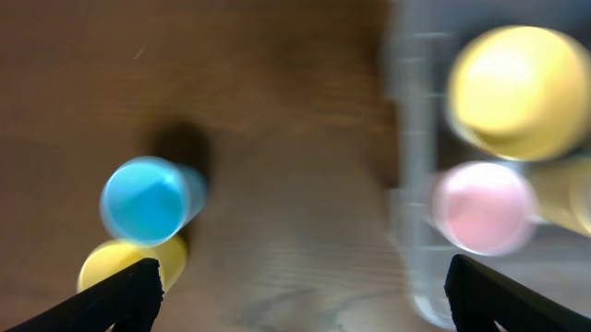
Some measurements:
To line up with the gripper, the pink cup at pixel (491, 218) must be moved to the left in this image.
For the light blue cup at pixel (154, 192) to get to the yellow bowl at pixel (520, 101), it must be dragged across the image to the right.
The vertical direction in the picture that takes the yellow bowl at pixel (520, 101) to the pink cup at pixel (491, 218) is down.
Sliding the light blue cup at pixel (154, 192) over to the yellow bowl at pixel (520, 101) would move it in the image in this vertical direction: up.
